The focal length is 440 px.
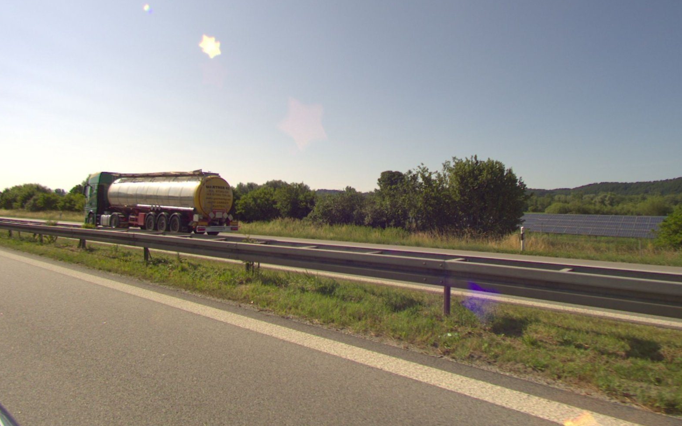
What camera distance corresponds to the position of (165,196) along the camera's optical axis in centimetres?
2342

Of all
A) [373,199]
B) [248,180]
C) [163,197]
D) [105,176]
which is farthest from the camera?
[373,199]

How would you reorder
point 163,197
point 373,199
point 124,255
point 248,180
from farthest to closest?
point 373,199 > point 163,197 > point 248,180 > point 124,255

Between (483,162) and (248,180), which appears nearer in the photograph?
(248,180)

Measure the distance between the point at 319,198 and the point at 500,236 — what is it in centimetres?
1843

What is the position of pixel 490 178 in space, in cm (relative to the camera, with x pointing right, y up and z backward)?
(908, 202, -2631)

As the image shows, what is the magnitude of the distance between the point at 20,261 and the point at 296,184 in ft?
97.0

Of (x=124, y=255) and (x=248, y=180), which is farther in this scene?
(x=248, y=180)

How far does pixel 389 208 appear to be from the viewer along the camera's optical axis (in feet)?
103

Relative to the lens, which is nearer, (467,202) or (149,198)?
(149,198)

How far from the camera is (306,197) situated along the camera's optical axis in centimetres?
3959

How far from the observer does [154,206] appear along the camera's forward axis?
24340mm

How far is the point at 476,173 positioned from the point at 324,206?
501 inches

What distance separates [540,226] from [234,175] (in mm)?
26131

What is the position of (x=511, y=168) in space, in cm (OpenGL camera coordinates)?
(1066, 270, -2716)

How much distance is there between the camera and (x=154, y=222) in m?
24.6

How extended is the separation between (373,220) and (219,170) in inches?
552

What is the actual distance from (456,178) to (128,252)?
19765mm

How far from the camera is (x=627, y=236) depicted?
36532mm

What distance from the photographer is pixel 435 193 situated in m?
28.0

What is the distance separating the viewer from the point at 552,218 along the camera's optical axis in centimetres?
4376

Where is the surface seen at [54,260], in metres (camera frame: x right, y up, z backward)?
(-7.42, -1.20, -11.33)

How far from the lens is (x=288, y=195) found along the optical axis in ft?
130
